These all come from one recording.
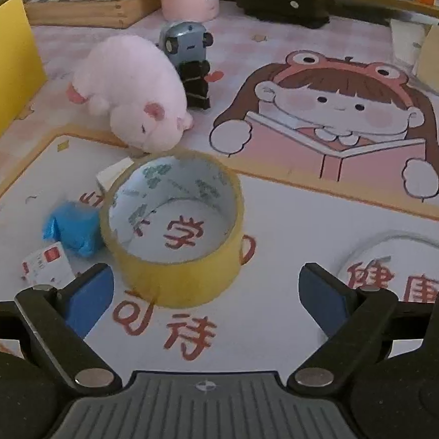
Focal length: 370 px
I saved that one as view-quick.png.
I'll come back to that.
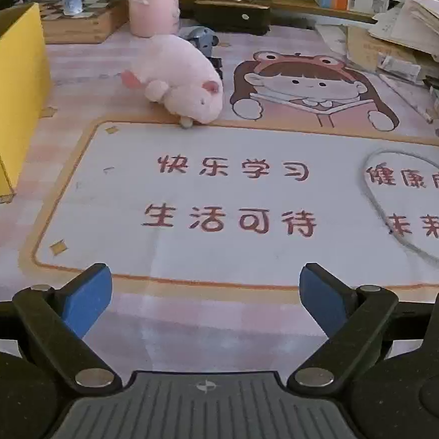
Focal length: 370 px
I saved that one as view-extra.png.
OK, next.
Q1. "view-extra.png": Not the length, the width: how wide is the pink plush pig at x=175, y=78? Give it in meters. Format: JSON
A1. {"answer_m": 0.067}

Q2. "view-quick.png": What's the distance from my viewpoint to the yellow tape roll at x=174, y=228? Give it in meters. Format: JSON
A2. {"answer_m": 0.248}

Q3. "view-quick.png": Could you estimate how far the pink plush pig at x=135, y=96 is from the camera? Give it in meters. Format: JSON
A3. {"answer_m": 0.268}

